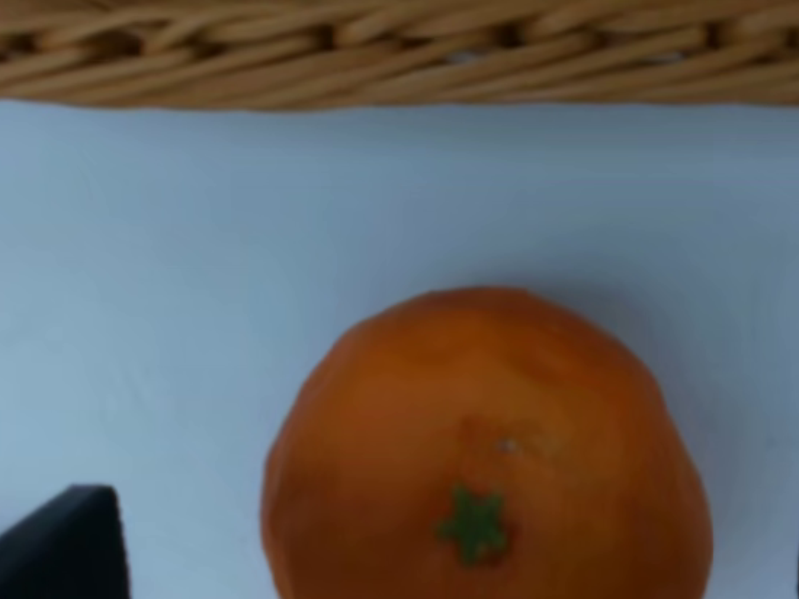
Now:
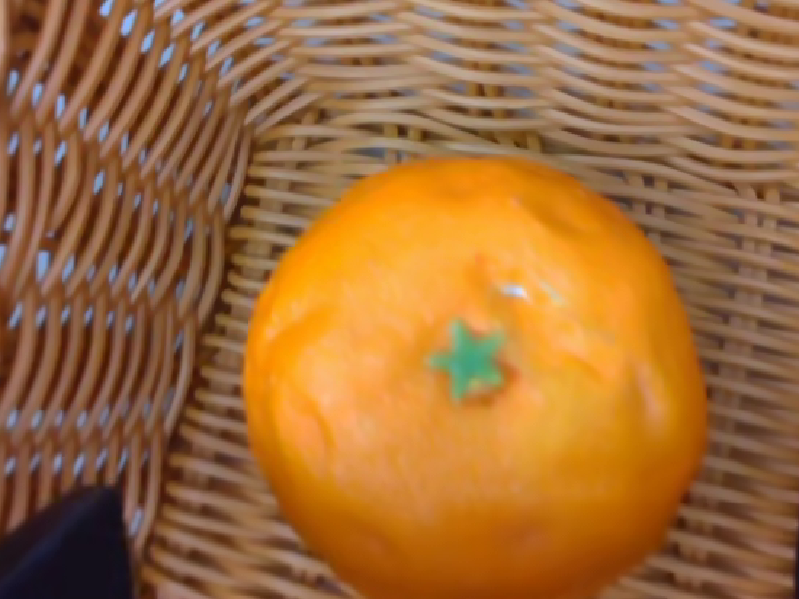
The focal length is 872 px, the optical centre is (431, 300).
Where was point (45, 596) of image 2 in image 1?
on the gripper
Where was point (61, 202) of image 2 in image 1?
out of view
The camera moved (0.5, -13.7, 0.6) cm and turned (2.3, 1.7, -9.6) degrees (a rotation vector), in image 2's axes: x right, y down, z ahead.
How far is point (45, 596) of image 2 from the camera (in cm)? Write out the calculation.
Match in image 1: it moves with the camera, so can't triangulate
Estimated depth ≈ 9.7 cm
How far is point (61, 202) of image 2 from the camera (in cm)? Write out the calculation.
Match in image 1: out of view, so can't triangulate
Estimated depth ≈ 15.0 cm
